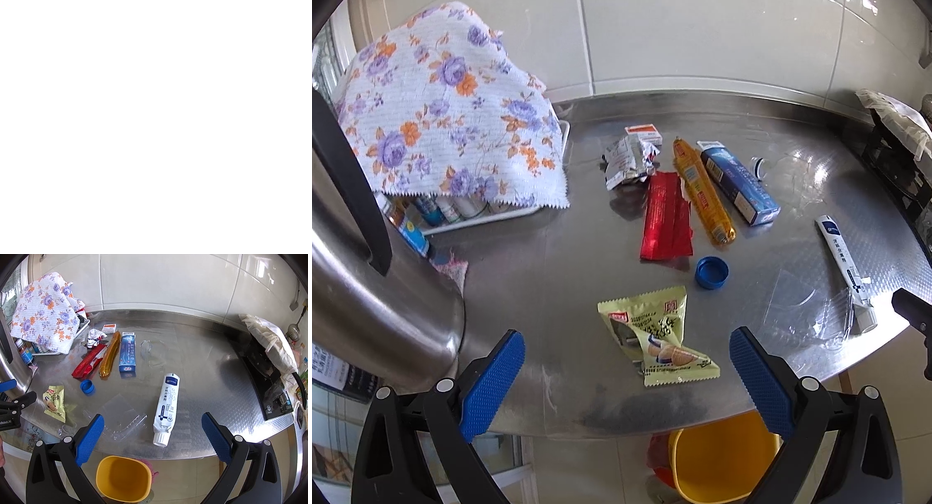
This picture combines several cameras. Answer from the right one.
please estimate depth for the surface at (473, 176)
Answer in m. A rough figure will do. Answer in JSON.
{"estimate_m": 0.26}
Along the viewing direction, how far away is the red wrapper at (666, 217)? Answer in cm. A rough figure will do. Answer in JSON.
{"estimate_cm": 27}
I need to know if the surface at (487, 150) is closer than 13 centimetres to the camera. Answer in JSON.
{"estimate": false}
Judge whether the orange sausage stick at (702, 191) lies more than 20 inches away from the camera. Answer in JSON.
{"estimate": false}
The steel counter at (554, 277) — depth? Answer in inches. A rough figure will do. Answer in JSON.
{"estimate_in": 10}
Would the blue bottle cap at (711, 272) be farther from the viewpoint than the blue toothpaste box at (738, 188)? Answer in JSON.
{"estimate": false}
